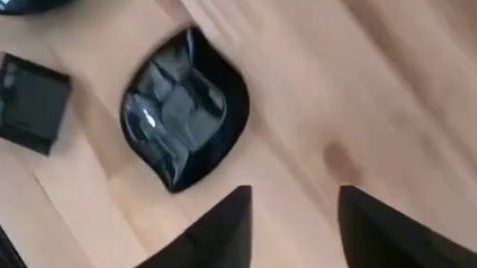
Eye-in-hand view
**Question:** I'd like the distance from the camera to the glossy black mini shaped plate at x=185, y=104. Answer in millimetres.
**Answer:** Roughly 239 mm.

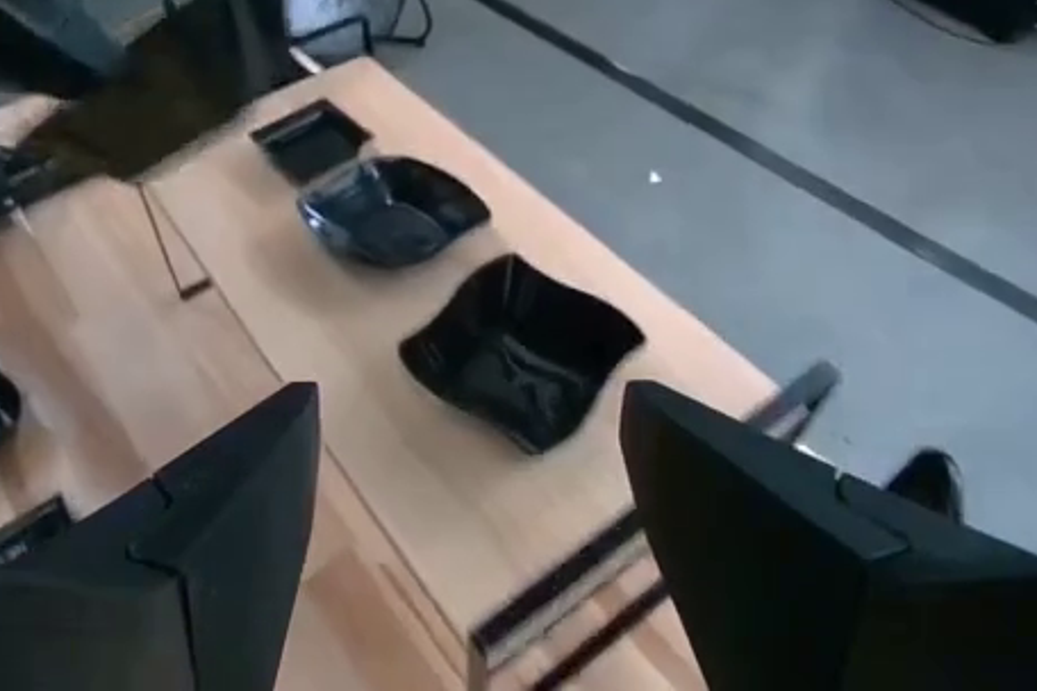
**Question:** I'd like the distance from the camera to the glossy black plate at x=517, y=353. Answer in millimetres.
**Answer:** Roughly 364 mm.

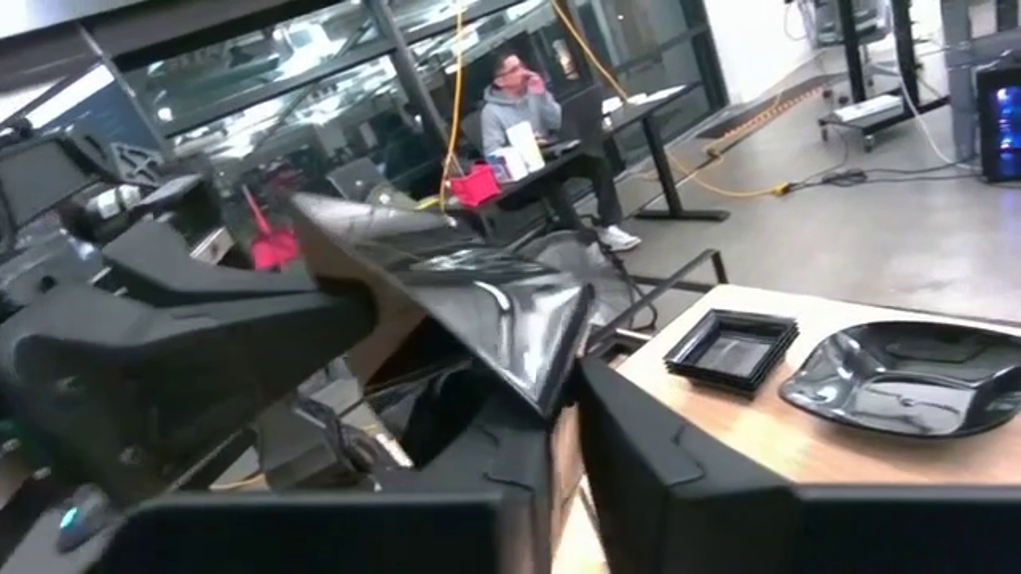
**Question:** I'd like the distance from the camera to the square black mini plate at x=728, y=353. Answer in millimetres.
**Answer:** Roughly 335 mm.

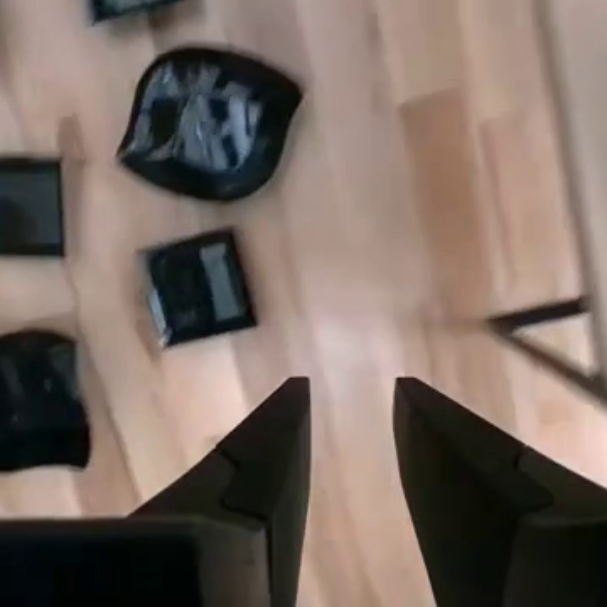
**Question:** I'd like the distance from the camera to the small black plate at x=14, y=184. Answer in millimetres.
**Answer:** Roughly 334 mm.

